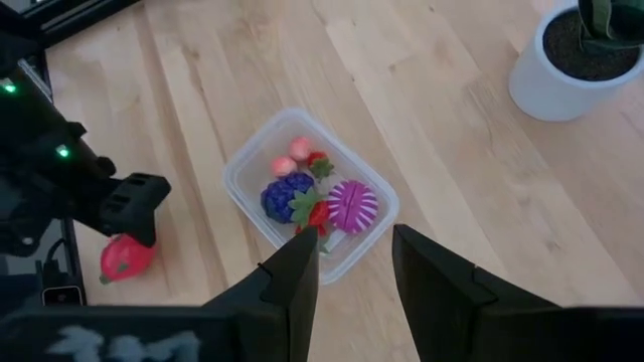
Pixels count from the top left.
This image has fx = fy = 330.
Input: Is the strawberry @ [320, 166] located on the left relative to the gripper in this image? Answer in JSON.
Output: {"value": true}
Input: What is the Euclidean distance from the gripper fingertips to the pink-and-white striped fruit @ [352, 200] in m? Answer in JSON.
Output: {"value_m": 0.219}
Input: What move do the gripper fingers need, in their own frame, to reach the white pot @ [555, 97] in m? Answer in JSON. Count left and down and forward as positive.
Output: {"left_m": -0.216, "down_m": -0.024, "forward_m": 0.229}
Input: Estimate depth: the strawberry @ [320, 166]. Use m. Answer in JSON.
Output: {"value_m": 0.374}
